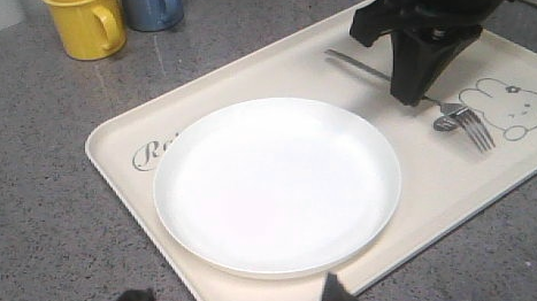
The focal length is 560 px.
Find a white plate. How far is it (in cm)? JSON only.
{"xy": [275, 186], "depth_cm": 43.2}
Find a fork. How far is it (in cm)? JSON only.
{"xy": [461, 114], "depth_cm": 47.0}
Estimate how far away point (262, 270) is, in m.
0.378
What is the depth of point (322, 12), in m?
0.615
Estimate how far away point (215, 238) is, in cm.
40.3
